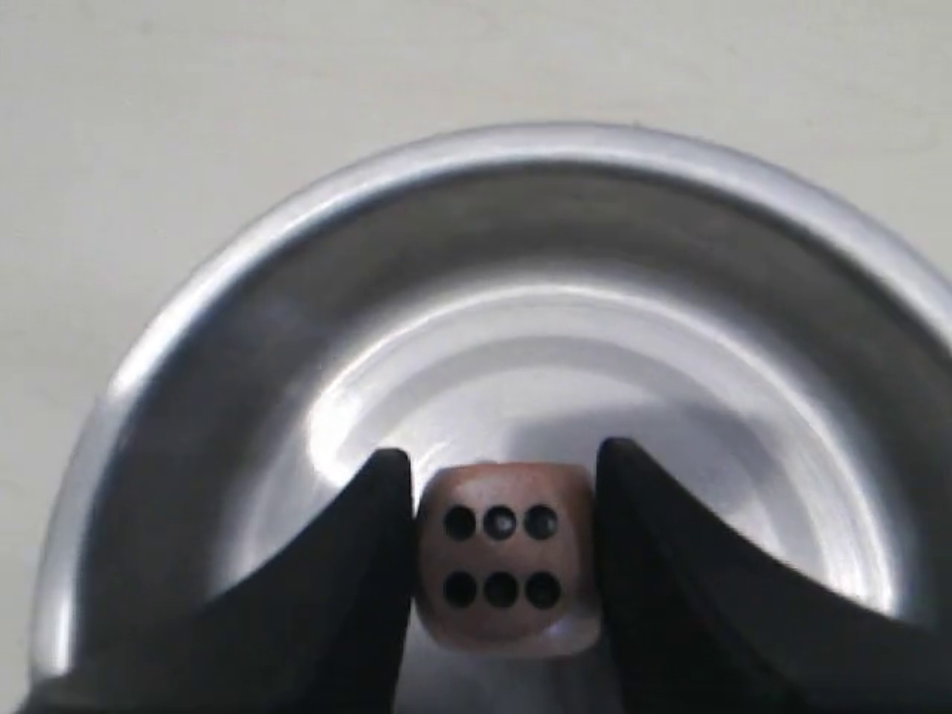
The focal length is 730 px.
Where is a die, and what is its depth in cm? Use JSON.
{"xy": [503, 528], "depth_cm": 11.3}
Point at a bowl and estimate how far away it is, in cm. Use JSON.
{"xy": [500, 293], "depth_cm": 17.1}
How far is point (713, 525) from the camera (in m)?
0.087
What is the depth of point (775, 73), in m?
0.179
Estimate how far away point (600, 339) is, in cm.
16.8
